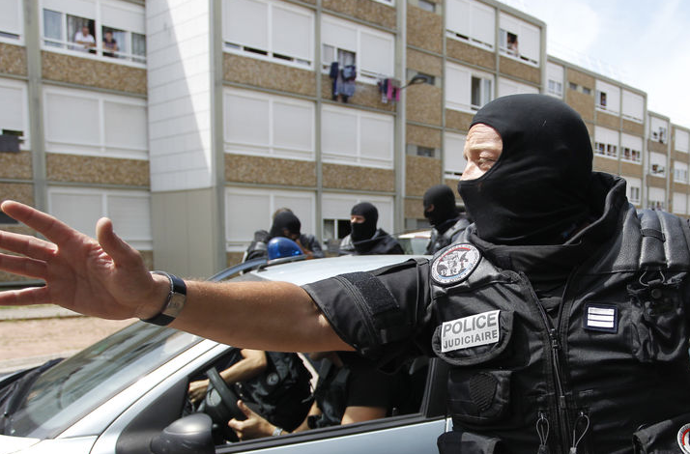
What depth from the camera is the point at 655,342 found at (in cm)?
109

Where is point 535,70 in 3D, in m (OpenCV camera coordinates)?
(9.28, -7.63, 25.04)

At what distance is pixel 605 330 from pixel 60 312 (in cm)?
1013

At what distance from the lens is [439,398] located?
1948mm

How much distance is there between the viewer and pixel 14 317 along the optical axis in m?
8.69

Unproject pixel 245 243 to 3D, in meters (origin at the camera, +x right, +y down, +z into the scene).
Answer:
(-2.96, 0.51, 15.47)

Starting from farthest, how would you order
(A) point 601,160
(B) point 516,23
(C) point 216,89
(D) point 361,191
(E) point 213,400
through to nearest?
(A) point 601,160
(B) point 516,23
(D) point 361,191
(C) point 216,89
(E) point 213,400

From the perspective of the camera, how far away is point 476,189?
1.33 metres

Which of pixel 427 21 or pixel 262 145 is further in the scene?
pixel 427 21

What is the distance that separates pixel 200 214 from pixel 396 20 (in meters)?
10.2

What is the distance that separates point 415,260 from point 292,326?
38 centimetres

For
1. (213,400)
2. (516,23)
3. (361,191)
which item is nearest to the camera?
(213,400)

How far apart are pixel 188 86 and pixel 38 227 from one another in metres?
15.0

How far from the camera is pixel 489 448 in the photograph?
113cm

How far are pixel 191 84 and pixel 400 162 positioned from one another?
7.86 metres

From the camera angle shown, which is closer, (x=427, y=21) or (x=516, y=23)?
(x=427, y=21)

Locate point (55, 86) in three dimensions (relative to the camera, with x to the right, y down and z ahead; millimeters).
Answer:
(-7779, -3777, 14061)

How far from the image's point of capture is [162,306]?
111 centimetres

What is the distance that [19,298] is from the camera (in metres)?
1.09

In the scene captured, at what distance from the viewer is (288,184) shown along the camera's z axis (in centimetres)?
1629

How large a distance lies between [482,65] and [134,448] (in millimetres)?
23010

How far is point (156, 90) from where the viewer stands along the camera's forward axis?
15.6 m

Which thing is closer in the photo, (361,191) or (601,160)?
(361,191)
